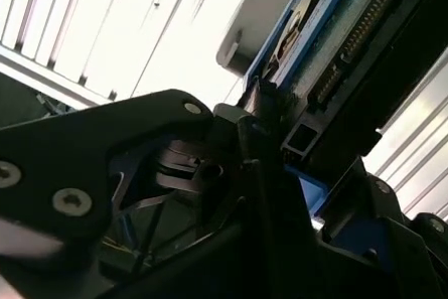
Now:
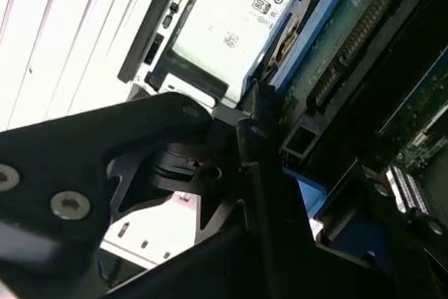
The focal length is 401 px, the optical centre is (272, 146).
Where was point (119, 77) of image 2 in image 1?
out of view
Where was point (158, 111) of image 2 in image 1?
on the gripper
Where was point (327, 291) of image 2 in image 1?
on the gripper
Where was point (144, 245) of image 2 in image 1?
hidden
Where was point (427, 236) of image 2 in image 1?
on the gripper
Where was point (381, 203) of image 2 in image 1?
on the gripper
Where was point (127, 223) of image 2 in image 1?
hidden
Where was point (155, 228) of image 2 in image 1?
hidden
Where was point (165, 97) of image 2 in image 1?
on the gripper
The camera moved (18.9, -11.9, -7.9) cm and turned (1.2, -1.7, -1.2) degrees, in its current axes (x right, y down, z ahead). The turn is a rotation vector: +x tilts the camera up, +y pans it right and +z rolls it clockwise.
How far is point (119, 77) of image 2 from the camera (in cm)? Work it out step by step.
Same point in image 1: out of view, so can't triangulate
Depth by eye ≈ 30.7 cm
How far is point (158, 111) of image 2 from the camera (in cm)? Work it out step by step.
Same point in image 1: it moves with the camera, so can't triangulate
Depth by eye ≈ 10.1 cm
